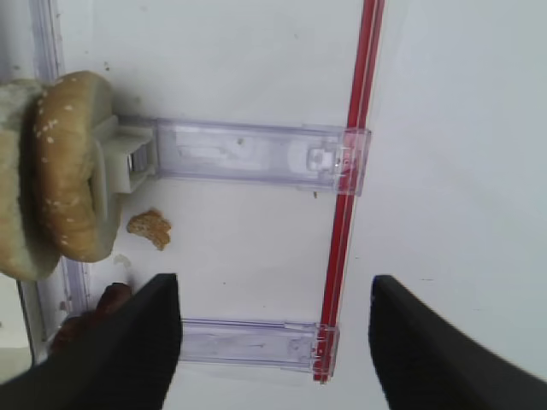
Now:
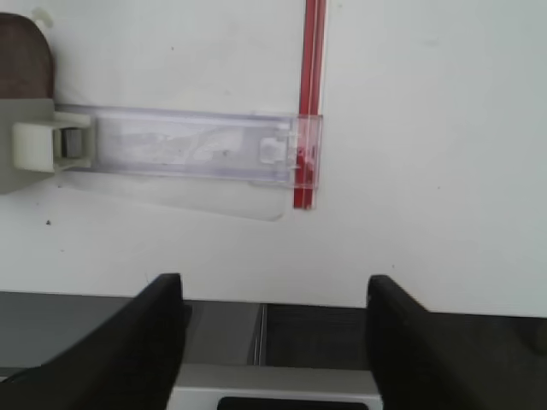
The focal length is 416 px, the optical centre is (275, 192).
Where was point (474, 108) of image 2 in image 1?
[460, 321]
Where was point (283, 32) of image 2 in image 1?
[310, 272]
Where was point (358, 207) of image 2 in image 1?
[364, 380]
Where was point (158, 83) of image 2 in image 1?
[212, 303]
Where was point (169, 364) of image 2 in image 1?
on the gripper
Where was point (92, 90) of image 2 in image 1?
hidden
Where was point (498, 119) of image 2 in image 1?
[478, 328]
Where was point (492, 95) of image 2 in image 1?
[475, 314]
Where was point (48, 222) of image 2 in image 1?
hidden
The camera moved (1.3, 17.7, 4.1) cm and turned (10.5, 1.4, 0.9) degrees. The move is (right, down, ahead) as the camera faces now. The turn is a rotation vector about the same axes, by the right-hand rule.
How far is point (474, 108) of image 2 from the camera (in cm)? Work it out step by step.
Same point in image 1: (460, 321)
Lens distortion: small
Without the rotation = (460, 321) rotated by (-10.5, -1.4, -0.9) degrees = (464, 405)
Shift in y = 405 - 108 = 297 px
Pixels from centre = 405 - 192 = 213 px
Depth = (focal length × move down - pixels from centre × move ahead) / shift = (416 × 17.7 - 213 × 4.1) / 297 = (7363.2 - 873.3) / 297 = 6489.9 / 297 = 21.9 cm
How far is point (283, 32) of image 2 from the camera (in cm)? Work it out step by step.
Same point in image 1: (310, 272)
Lens distortion: small
Without the rotation = (310, 272) rotated by (-10.5, -1.4, -0.9) degrees = (303, 354)
Shift in y = 354 - 32 = 322 px
Pixels from centre = 354 - 192 = 162 px
Depth = (focal length × move down - pixels from centre × move ahead) / shift = (416 × 17.7 - 162 × 4.1) / 322 = (7363.2 - 664.2) / 322 = 6699 / 322 = 20.8 cm
